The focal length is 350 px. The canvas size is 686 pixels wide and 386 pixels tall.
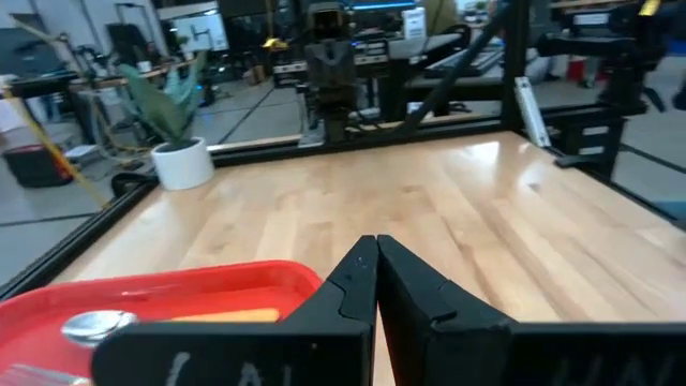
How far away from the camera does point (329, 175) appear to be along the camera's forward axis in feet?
2.069

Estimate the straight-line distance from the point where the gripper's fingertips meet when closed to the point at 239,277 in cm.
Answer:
29.3

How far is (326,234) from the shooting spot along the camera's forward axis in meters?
0.453

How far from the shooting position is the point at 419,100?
1005mm

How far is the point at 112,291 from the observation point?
373 millimetres

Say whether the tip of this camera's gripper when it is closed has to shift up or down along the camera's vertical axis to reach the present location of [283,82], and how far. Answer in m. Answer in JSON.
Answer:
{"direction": "up", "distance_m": 0.197}

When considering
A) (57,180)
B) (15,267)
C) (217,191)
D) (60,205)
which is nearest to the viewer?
(217,191)

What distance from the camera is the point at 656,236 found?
1.207 feet

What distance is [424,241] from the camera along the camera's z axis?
1.350 feet

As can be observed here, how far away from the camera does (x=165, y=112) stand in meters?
0.596

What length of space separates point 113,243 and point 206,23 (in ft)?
17.591

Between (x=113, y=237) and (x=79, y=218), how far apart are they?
9.542ft

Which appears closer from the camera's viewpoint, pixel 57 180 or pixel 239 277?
pixel 239 277

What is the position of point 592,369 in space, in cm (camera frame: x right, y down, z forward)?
(2.6, 1.8, 3.6)

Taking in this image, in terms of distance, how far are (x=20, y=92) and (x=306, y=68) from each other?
413.8cm

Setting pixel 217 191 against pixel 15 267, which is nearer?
pixel 217 191

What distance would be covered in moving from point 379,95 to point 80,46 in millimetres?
4047

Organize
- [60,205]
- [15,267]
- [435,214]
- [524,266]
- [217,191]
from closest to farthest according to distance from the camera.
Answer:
[524,266] → [435,214] → [217,191] → [15,267] → [60,205]

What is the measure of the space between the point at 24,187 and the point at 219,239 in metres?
4.521

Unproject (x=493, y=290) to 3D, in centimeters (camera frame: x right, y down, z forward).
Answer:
(14.1, 8.9, 32.9)

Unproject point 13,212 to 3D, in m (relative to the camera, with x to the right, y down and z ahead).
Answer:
(-2.949, 0.145, 3.045)

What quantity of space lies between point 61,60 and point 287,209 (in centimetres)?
432.1

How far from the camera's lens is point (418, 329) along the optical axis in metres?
0.067

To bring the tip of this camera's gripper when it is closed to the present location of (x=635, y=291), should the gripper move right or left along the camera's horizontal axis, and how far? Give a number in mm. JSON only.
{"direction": "right", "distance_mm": 248}

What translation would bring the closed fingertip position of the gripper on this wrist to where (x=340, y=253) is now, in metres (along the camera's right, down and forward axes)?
(-0.017, 0.049, 0.302)

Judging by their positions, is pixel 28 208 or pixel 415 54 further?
pixel 28 208

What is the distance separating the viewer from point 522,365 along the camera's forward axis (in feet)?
0.118
